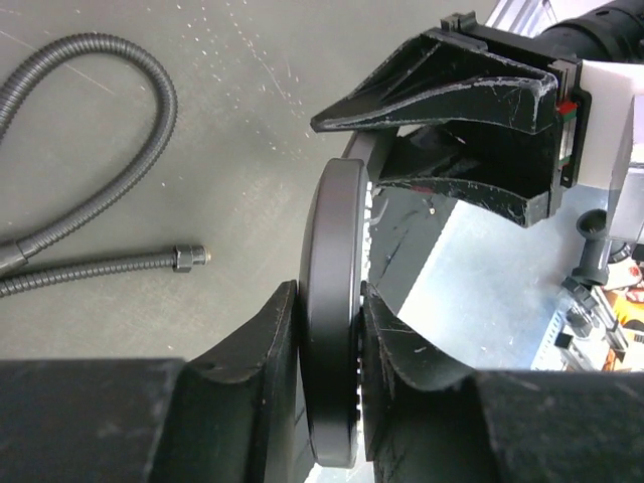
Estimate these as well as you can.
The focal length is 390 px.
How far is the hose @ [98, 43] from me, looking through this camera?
Around 11.6 inches.
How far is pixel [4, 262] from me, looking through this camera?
Around 10.4 inches.
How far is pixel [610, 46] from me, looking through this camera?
Around 7.4 inches.
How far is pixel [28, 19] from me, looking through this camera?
Around 10.7 inches.
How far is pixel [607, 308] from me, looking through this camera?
Around 32.6 inches.
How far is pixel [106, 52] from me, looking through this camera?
Around 11.8 inches.
